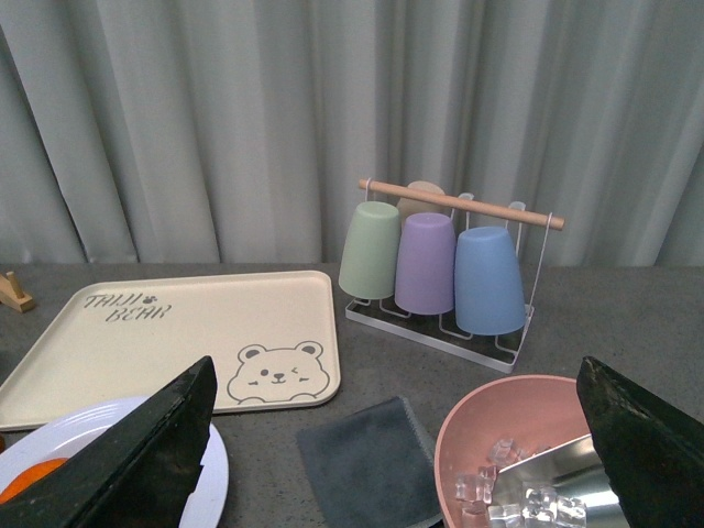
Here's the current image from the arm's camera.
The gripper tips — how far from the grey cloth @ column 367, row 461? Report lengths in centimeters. 34.0 centimeters
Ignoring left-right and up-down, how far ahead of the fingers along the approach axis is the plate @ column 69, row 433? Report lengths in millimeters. 207 millimeters
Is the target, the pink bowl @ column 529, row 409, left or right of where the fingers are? right
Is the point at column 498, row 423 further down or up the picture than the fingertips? down
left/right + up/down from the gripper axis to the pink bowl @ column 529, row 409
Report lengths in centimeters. right: 14.5 centimeters, down: 22.5 centimeters
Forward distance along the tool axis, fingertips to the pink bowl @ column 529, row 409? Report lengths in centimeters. 19.1 centimeters
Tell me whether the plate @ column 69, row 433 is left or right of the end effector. left
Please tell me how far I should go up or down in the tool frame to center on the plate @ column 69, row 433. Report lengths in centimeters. down: 27.9 centimeters
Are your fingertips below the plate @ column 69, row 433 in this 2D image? no
